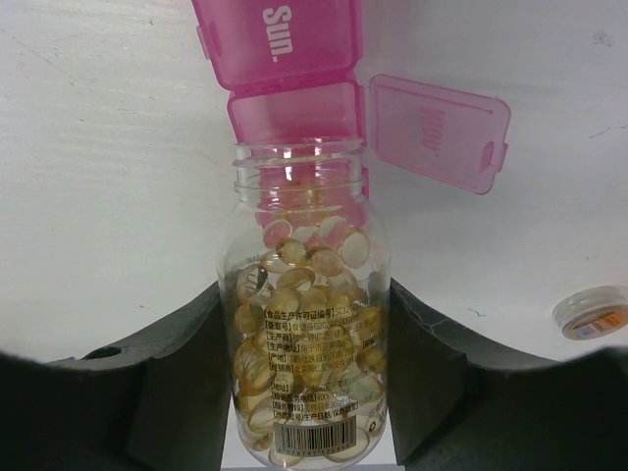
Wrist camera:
Quick one: depth of the surface at (486, 198)? In metres, please. 0.171 m
The surface at (449, 287) and the pill box at pixel (280, 39): which of them is farther from the lens? The surface at (449, 287)
Guess how far the surface at (312, 19) is from the lens. In metres, please. 0.097 m
Please estimate how far the pill box at pixel (280, 39) lies from the surface at (497, 241). In metres, please. 0.149 m
